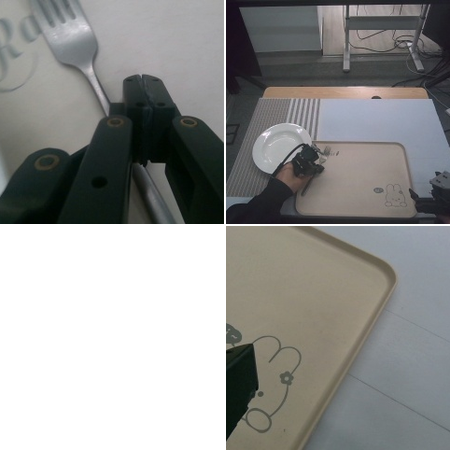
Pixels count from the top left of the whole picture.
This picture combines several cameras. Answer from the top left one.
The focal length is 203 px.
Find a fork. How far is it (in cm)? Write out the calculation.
Position in the image: (78, 46)
Edge pixels: (61, 62), (98, 43)
Apparent span = √((98 - 61)² + (62 - 43)²) = 42 px
Actual span ≈ 2.2 cm
Distance = focal length · actual span / apparent span = 203 · 2.2 / 42 = 10.6 cm
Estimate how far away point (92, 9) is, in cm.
11.2
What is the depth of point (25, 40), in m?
0.106
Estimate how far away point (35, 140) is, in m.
0.103
